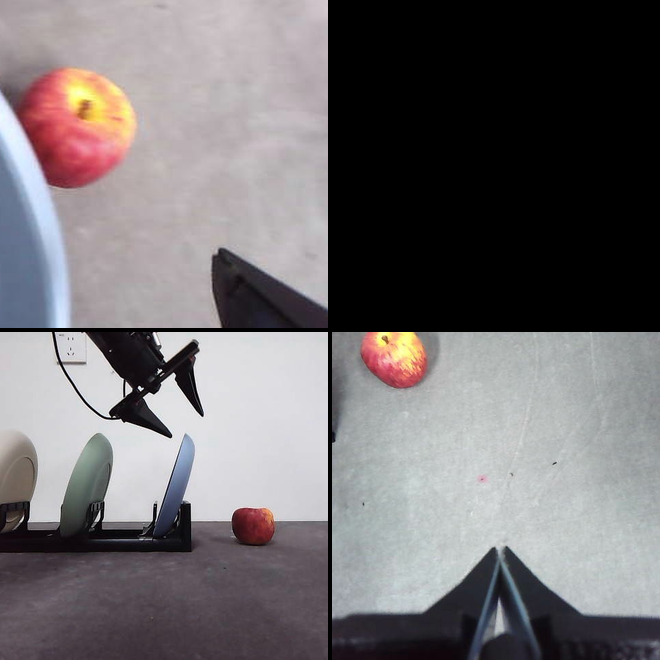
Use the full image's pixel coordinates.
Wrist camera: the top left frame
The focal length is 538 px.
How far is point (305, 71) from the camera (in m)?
0.542
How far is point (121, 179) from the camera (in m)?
0.400
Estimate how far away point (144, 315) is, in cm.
37.0
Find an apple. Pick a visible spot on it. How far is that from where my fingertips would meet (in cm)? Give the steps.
Where the fingertips would meet: pixel (85, 269), depth ≈ 13.3 cm
Apple: pixel (77, 126), depth ≈ 32.8 cm
Ahead = object depth - fingertip depth = 32.8 - 13.3 = 19.5 cm
Right of the fingertips ≈ -0.5 cm
Down from the fingertips ≈ -4.7 cm
Straight-line distance = √(ahead² + right² + down²) = √(19.5² + (-0.5)² + (-4.7)²) = 20.1 cm
